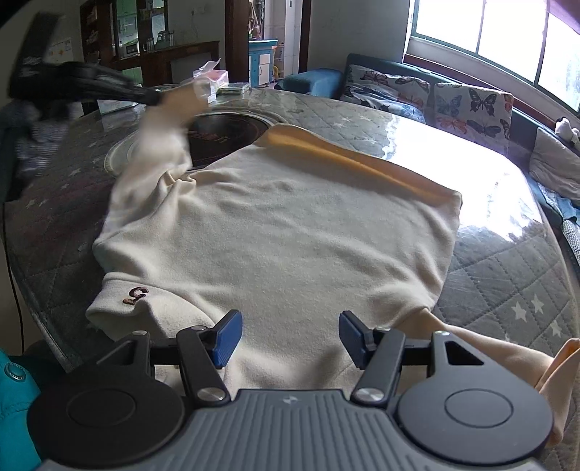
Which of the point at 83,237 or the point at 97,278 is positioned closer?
the point at 97,278

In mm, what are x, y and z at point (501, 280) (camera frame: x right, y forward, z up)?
(211, 208, -28)

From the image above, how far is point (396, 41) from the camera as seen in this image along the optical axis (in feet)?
4.716

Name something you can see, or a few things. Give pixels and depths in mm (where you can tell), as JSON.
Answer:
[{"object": "dark round cooktop", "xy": [225, 133], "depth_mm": 405}, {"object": "cream sweatshirt", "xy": [283, 232], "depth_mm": 234}, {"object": "round desk", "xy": [508, 261], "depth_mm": 227}, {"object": "window", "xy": [486, 32]}]

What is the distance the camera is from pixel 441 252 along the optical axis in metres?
0.220

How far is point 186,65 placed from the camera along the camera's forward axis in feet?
6.652

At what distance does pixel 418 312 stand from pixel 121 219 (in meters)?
0.282

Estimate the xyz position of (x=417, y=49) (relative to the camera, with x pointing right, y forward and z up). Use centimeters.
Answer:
(118.3, 177.5, 191.5)

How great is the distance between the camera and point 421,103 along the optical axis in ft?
4.916

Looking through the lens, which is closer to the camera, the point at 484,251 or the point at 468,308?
the point at 468,308

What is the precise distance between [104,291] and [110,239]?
0.063 meters

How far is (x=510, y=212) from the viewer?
0.296 m

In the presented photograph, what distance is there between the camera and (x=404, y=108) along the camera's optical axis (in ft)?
4.730

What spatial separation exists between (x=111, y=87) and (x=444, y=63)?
2754mm

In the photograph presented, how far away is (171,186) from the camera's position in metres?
0.260

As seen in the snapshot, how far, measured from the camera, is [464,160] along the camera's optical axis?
401 mm

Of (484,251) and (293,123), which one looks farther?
(293,123)

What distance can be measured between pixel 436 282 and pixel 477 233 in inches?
4.83
